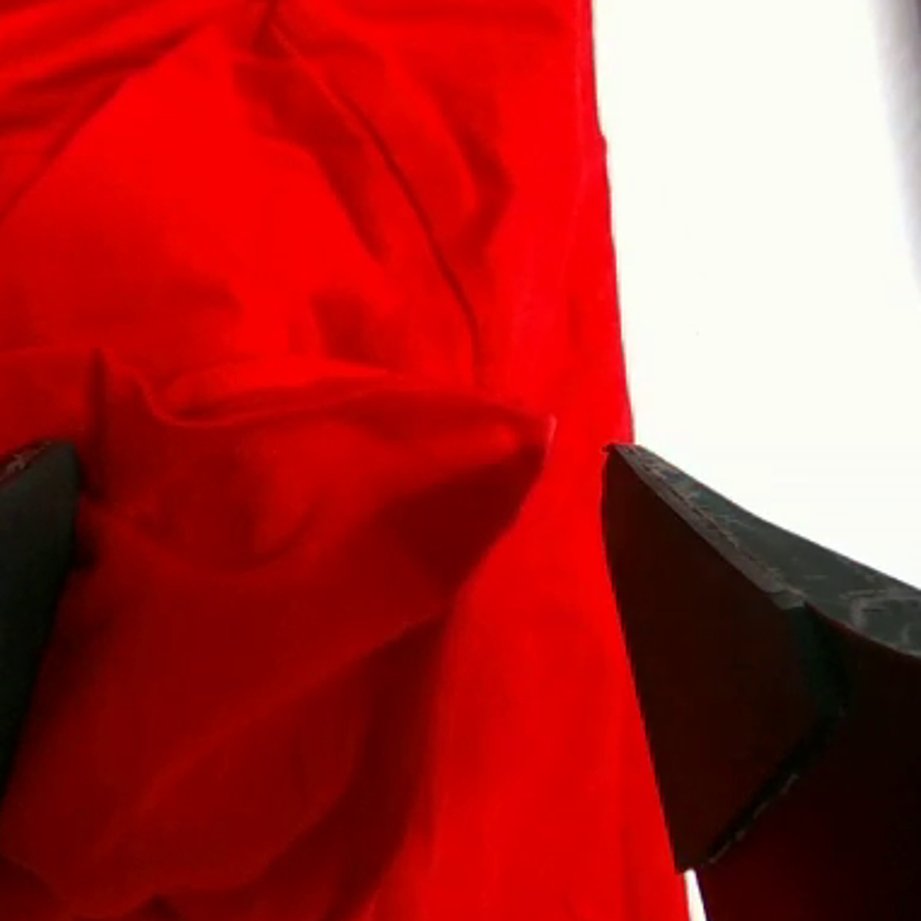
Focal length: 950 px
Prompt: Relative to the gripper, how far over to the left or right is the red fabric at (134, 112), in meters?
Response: left by 0.034

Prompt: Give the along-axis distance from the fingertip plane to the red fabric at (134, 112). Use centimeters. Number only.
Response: 4.9

